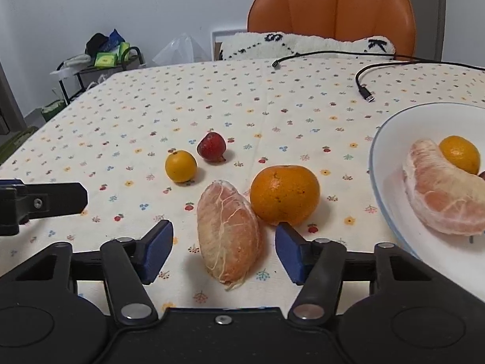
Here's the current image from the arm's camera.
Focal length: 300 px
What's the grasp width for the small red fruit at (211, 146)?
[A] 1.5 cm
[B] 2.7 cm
B
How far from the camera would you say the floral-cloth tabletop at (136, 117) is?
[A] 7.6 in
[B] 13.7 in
B
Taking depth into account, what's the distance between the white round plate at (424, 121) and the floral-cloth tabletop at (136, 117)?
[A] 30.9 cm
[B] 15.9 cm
A
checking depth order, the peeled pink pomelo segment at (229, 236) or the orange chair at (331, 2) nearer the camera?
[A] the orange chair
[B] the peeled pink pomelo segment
B
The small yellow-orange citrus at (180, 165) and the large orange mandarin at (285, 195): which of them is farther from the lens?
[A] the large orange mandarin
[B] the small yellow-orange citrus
B
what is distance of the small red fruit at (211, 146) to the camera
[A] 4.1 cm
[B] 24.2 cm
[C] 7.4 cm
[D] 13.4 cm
B
